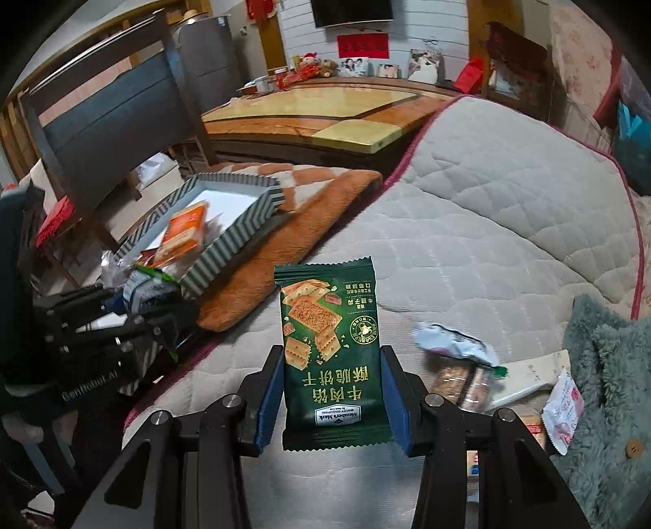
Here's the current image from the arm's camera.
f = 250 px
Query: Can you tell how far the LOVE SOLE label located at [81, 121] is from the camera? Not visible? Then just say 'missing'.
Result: missing
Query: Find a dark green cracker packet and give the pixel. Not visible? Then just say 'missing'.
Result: [329, 350]
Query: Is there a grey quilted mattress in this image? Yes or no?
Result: yes
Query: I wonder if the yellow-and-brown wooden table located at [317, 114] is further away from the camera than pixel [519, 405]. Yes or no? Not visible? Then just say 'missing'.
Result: yes
